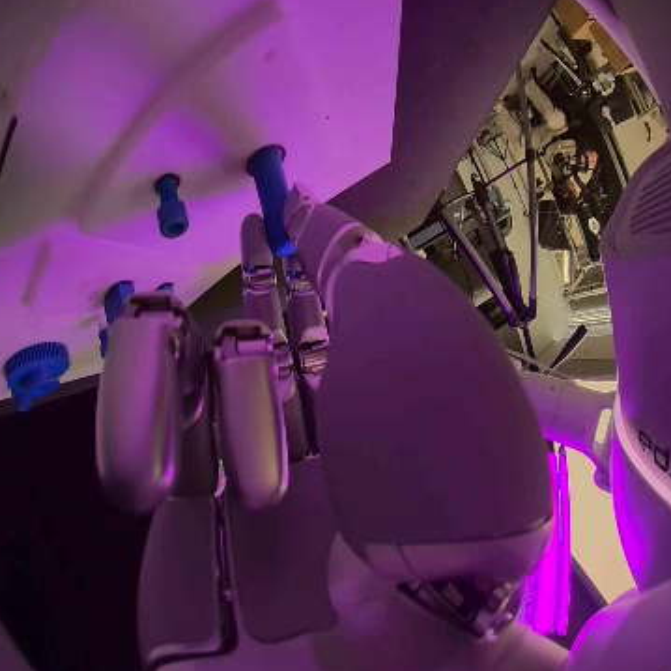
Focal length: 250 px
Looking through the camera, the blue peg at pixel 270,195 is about 11.2 cm away.
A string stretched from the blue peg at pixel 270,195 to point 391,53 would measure 8.4 cm.
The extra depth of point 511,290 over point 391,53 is 49.8 cm.
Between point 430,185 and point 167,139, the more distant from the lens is point 430,185.
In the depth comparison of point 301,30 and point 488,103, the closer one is point 301,30.
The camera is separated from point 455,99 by 15.0 cm.
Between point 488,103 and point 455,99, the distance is 6.2 cm.
